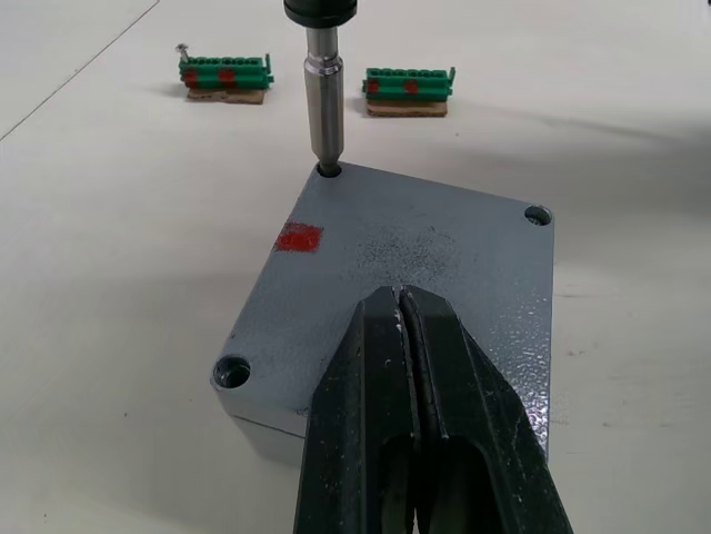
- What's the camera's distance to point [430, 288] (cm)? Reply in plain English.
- Estimated at 10.9 centimeters.
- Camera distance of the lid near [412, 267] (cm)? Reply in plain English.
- 11.2 centimeters.
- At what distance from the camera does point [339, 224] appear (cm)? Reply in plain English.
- It's 12.0 centimeters away.
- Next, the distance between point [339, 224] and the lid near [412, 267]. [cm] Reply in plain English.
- About 2.4 centimeters apart.
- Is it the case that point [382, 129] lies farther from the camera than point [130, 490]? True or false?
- true
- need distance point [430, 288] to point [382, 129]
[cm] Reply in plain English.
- About 14.7 centimeters.
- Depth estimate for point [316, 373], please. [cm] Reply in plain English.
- That's 9.2 centimeters.
